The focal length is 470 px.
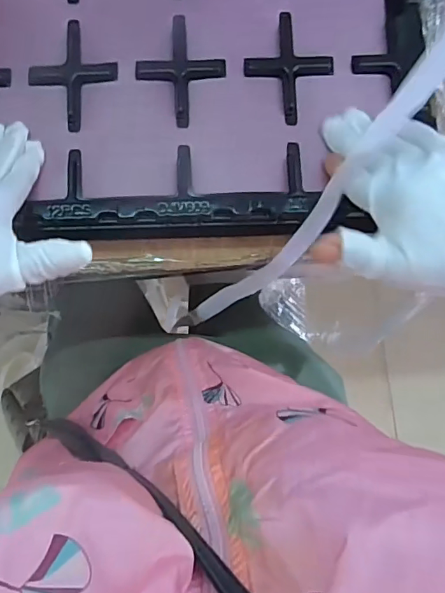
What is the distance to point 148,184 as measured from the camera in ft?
1.13

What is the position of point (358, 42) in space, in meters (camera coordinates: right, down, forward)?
(0.101, -0.195, 0.373)

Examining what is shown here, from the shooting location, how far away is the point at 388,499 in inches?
8.29

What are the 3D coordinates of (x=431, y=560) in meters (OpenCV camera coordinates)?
(0.076, 0.098, 0.193)

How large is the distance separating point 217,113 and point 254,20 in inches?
3.20

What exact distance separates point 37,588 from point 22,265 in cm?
16.5

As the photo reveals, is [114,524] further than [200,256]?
No

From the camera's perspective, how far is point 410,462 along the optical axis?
0.766 ft

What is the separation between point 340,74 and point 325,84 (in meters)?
0.01

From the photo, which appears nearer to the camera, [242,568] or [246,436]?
[242,568]

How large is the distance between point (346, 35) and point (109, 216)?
9.09 inches

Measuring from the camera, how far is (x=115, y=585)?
202mm

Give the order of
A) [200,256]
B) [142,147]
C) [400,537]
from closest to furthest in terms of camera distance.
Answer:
[400,537]
[142,147]
[200,256]

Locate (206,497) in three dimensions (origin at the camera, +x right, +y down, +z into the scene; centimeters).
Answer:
(-1.1, 11.5, 27.8)

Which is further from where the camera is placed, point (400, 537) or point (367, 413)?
point (367, 413)

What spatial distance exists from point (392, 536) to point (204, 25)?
350 mm

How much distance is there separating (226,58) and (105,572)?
0.34 meters

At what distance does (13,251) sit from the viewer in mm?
268

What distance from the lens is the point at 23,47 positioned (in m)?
0.34

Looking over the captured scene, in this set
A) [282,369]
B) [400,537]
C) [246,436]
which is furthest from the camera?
[282,369]

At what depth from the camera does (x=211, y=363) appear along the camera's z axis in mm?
436

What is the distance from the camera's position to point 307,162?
360 mm

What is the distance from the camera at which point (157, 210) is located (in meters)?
0.33
